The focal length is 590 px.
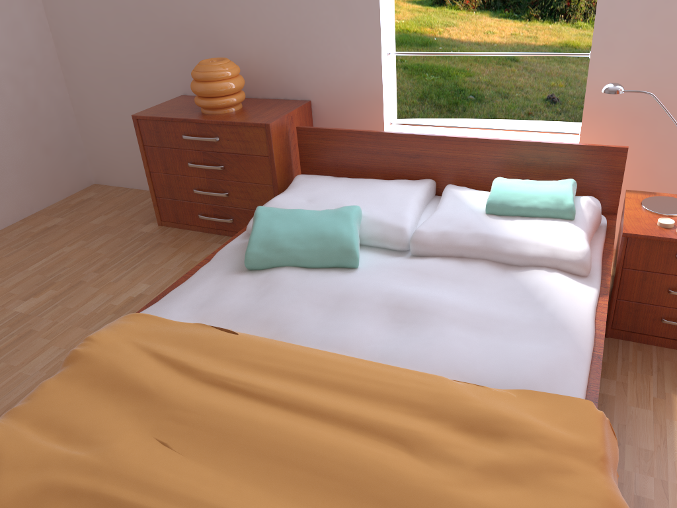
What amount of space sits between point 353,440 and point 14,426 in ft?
2.81

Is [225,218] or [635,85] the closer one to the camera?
[635,85]

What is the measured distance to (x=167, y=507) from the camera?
1.21m

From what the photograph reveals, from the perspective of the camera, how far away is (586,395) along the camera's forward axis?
1477 mm

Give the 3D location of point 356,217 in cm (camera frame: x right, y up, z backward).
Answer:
(7, 14, -219)

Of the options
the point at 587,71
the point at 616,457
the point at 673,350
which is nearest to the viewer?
the point at 616,457

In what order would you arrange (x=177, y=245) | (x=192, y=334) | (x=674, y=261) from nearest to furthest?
(x=192, y=334) < (x=674, y=261) < (x=177, y=245)

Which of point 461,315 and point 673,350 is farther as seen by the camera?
point 673,350

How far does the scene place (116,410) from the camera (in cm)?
149

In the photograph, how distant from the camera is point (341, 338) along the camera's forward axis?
1.68m

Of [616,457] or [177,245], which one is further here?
[177,245]

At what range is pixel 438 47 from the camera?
4.55 m

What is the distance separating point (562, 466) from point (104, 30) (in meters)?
3.23

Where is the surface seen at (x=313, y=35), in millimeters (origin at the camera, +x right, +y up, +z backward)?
(-118, 1042, -2796)

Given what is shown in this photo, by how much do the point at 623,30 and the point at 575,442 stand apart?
1712mm

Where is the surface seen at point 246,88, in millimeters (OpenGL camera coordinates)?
(-486, 872, -3089)

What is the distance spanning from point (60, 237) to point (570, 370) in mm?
2749

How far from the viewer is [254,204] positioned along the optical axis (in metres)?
2.90

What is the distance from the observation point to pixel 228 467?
1302 mm

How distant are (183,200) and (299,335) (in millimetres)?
1616

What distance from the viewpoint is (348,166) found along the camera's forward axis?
9.04 feet

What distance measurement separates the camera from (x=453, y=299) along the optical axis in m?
1.84

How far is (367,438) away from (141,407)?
59cm
